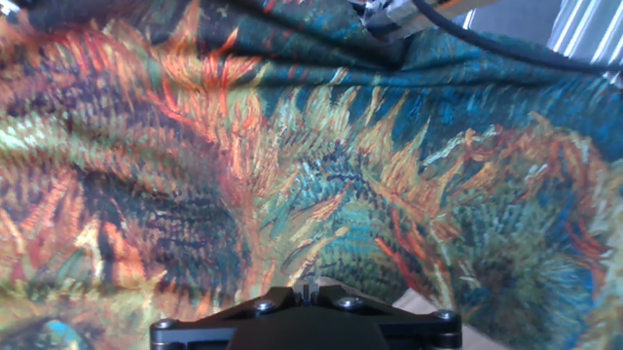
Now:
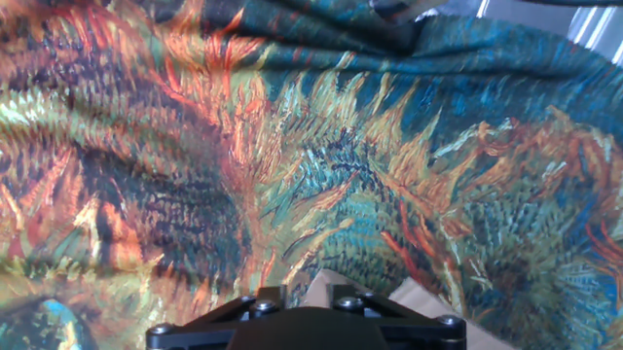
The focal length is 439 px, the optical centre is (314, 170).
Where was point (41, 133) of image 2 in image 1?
[40, 158]
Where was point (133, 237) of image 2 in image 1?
[135, 255]
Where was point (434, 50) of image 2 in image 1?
[422, 62]
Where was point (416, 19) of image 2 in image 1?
[405, 36]
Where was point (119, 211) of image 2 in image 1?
[120, 230]
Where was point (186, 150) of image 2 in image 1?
[185, 168]
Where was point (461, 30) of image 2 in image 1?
[448, 43]
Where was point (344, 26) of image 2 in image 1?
[337, 44]
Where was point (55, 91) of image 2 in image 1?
[54, 116]
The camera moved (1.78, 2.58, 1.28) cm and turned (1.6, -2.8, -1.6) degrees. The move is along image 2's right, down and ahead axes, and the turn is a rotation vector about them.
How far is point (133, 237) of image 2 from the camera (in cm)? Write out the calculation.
Same point in image 1: (135, 255)
Lens distortion: small
With the camera's turn undone = (135, 255) rotated by (-1.6, 2.8, 1.6) degrees = (156, 261)
Shift in y = 261 - 237 = 24 px
Pixels from centre = 261 - 170 = 91 px
Depth = (focal length * move down - pixels from centre * move ahead) / shift = (439 * 2.58 - 91 * 1.28) / 24 = (1132.62 - 116.48) / 24 = 1016.14 / 24 = 42.3 cm
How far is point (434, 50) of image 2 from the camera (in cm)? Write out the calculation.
Same point in image 1: (422, 62)
Lens distortion: small
With the camera's turn undone = (422, 62) rotated by (-1.6, 2.8, 1.6) degrees = (447, 77)
Shift in y = 77 - 50 = 27 px
Pixels from centre = 77 - 170 = -93 px
Depth = (focal length * move down - pixels from centre * move ahead) / shift = (439 * 2.58 - (-93) * 1.28) / 27 = (1132.62 - (-119.04)) / 27 = 1251.66 / 27 = 46.4 cm
